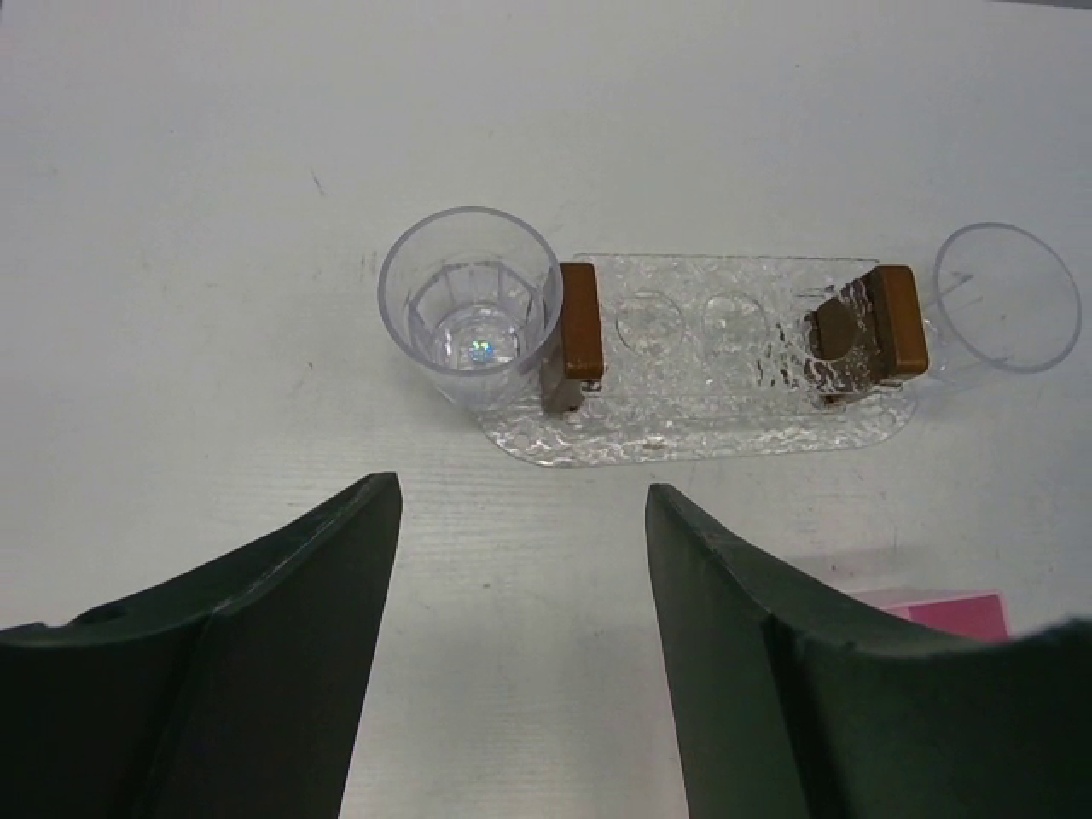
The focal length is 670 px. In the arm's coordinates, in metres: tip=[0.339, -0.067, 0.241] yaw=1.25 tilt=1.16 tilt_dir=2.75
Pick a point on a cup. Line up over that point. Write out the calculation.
Cup: at (471, 277)
Going straight down, the gripper lands at: (477, 560)
Error right in the image ≈ -0.010 m
Error up in the image ≈ 0.145 m
Image right, in the arm's axes = (cos(yaw), sin(yaw)) = (cos(1.25), sin(1.25)) = (0.315, 0.949)
Image up, in the arm's axes = (-sin(yaw), cos(yaw)) = (-0.949, 0.315)
Move = error right · image right + error up · image up = -0.010 · (0.315, 0.949) + 0.145 · (-0.949, 0.315) = (-0.141, 0.036) m
New position = tip + move = (0.339, -0.067) + (-0.141, 0.036) = (0.198, -0.031) m
Length of the move = √((-0.141)² + 0.036²) = 0.146 m
Lined up before the move (within 0.02 m)? 0.146 ≥ 0.02, so no
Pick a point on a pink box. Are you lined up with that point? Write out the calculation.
Pink box: at (958, 613)
Going straight down, the gripper lands at: (477, 560)
Error right in the image ≈ 0.236 m
Error up in the image ≈ -0.027 m
Image right, in the arm's axes = (cos(yaw), sin(yaw)) = (cos(1.25), sin(1.25)) = (0.315, 0.949)
Image up, in the arm's axes = (-sin(yaw), cos(yaw)) = (-0.949, 0.315)
Move = error right · image right + error up · image up = 0.236 · (0.315, 0.949) + (-0.027) · (-0.949, 0.315) = (0.100, 0.215) m
New position = tip + move = (0.339, -0.067) + (0.100, 0.215) = (0.439, 0.148) m
Length of the move = √(0.100² + 0.215²) = 0.237 m
Lined up (within 0.02 m)? 0.237 ≥ 0.02, so no
